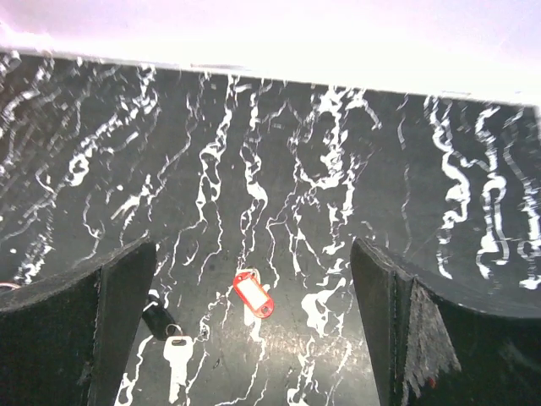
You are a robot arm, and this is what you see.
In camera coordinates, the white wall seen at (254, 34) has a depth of 43.6cm.
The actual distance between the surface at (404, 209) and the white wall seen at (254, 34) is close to 29.4cm.
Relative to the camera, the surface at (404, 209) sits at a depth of 35.4cm.
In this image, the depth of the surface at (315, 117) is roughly 41.5cm.
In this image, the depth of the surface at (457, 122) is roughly 40.3cm.
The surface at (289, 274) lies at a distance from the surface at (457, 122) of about 28.1cm.
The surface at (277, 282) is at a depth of 32.4cm.
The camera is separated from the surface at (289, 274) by 32.8cm.
